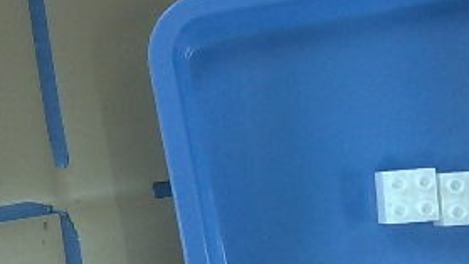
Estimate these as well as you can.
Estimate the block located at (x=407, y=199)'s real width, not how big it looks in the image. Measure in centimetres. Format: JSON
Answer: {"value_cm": 3.5}
